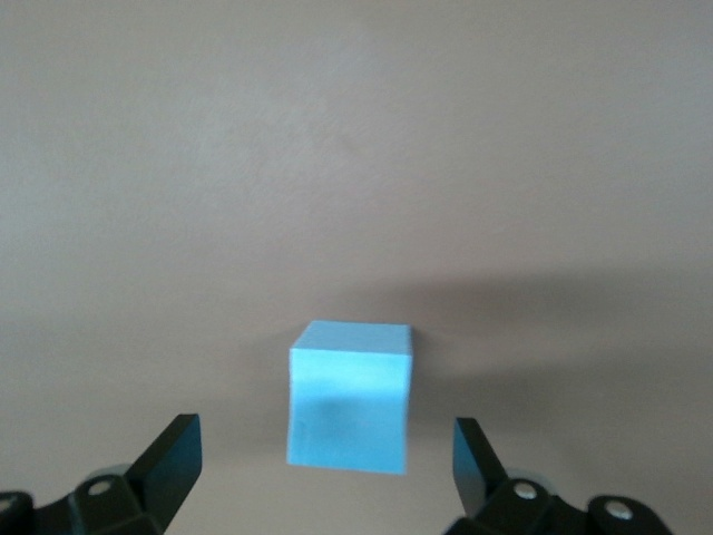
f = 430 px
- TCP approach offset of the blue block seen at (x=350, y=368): 4 centimetres.
